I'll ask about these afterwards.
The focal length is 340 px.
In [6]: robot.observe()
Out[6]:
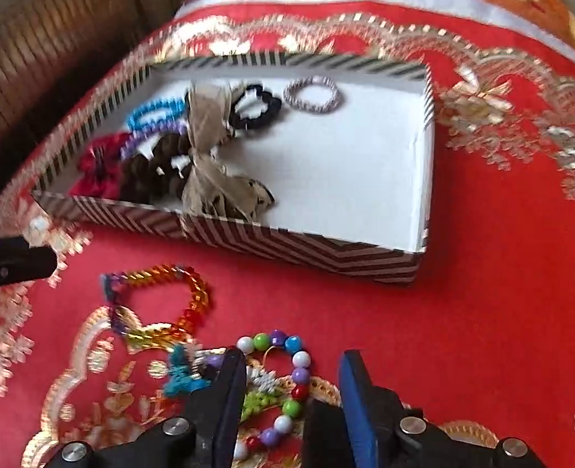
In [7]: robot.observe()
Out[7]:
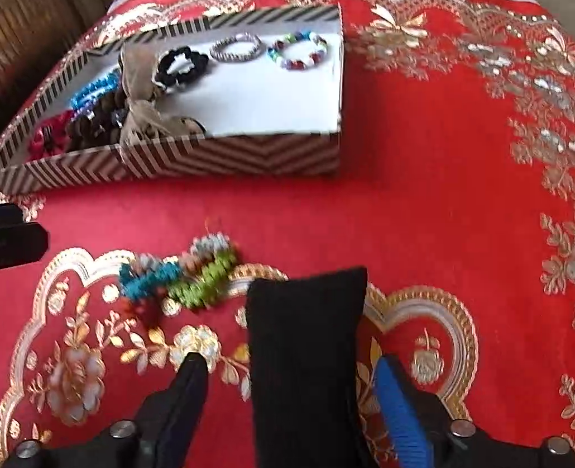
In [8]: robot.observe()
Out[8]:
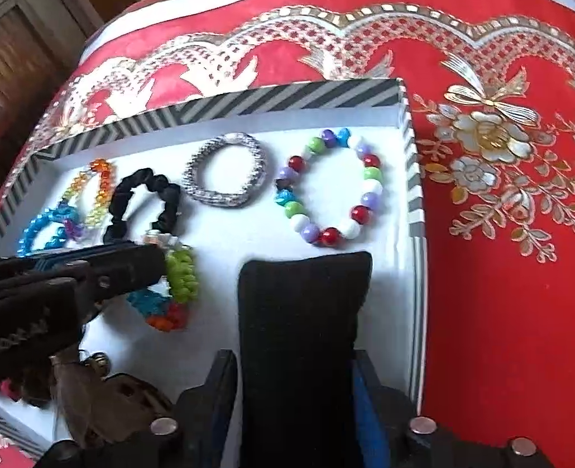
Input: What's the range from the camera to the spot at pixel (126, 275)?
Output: Maybe 128 millimeters.
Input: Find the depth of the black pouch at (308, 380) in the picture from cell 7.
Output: I'd say 124 millimeters.
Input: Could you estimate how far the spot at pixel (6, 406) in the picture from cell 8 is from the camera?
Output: I'd say 163 millimeters.
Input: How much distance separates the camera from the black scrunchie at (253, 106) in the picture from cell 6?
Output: The depth is 328 millimeters.
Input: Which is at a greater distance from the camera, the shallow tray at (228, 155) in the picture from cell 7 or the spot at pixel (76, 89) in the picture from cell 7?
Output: The spot at pixel (76, 89) in the picture from cell 7 is further.
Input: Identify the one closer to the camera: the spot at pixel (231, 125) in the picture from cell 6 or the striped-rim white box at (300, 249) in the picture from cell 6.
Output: Looks like the striped-rim white box at (300, 249) in the picture from cell 6.
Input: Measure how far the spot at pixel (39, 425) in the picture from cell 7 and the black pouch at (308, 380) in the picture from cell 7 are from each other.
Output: Somewhere around 172 millimeters.
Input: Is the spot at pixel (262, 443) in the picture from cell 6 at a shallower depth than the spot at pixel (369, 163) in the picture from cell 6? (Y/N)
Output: Y
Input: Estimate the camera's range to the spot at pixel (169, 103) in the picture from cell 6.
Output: Around 350 millimeters.
